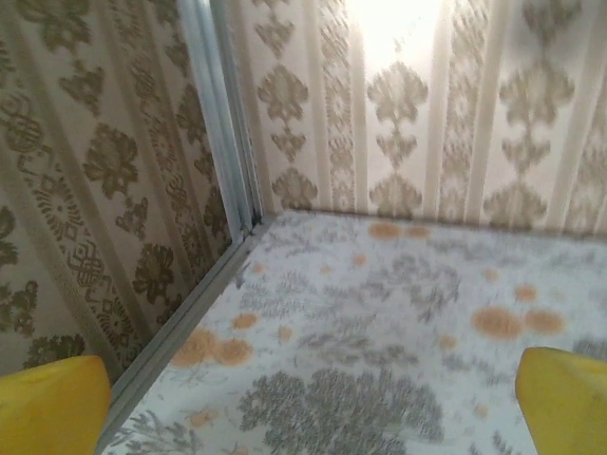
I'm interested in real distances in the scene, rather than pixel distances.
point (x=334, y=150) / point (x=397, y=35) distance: 0.156 metres
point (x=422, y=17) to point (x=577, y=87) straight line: 0.168 metres
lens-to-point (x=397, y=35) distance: 0.432 metres
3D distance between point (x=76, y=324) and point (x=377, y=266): 0.305 metres
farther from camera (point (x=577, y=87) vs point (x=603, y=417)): Point (x=577, y=87)
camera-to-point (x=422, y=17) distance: 0.415 metres
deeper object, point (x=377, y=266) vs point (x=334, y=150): Point (x=334, y=150)
